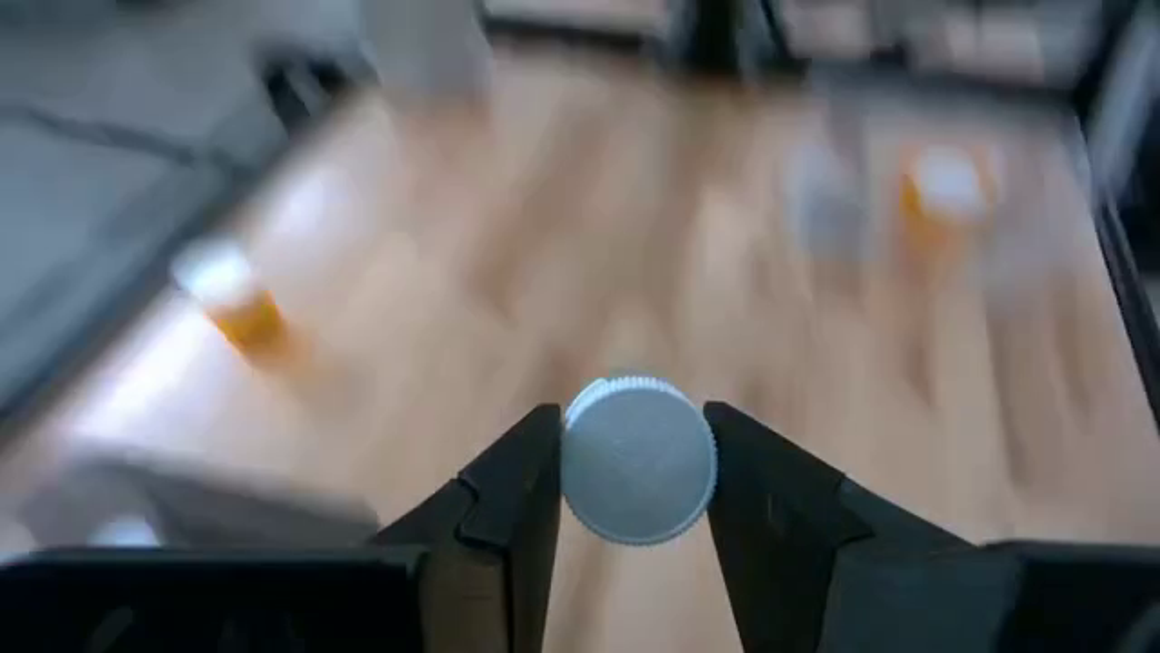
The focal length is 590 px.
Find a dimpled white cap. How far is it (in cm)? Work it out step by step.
Position in the image: (638, 452)
Endpoints: (639, 376), (639, 545)
Size in pixels = 545 − 376 = 169 px
True size ≈ 2.6 cm
Depth = focal length × true size / size in pixels = 590 × 2.6 / 169 = 9.1 cm
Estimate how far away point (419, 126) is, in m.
0.59
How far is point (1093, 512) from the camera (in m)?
0.35
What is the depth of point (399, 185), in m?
0.54
